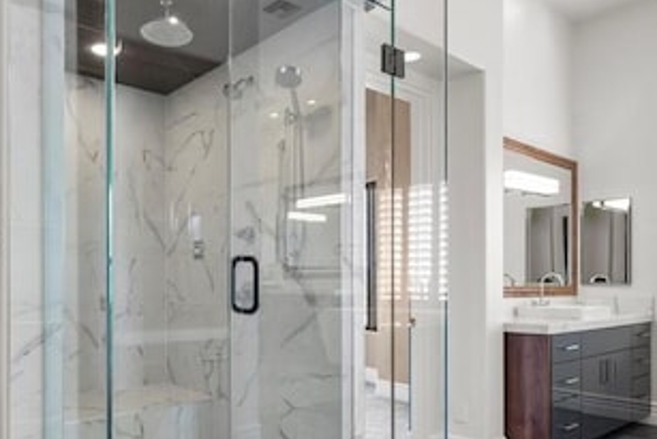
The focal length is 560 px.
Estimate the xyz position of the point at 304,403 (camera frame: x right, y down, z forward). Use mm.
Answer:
(-124, 863, 2557)

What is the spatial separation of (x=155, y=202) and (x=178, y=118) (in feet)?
1.50

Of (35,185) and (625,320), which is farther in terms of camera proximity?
(625,320)

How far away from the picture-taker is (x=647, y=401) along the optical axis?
4.57m

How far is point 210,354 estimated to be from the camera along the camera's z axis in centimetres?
259

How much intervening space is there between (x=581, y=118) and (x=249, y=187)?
3.53 m

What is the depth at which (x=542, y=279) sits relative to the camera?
4.48 metres

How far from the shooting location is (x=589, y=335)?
3851mm

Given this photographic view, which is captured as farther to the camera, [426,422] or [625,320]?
[625,320]

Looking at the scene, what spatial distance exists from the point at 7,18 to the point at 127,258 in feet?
3.50

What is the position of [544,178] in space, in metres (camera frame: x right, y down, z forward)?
(1.57, -0.27, 4.61)

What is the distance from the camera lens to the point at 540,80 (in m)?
4.74

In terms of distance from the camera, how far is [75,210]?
5.24 ft

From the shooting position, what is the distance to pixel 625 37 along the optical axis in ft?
16.4

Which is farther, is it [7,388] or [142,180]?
[142,180]

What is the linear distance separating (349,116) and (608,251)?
311 centimetres

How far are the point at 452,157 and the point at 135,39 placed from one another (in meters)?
2.08

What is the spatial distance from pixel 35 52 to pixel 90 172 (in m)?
0.37

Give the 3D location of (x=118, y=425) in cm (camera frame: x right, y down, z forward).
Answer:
(-87, 85, 215)

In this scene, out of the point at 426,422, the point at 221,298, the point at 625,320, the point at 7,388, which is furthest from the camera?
the point at 625,320

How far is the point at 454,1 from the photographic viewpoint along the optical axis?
340 cm

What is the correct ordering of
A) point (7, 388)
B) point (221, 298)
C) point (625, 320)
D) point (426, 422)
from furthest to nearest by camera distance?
point (625, 320), point (426, 422), point (221, 298), point (7, 388)

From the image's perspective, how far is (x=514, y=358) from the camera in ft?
11.6
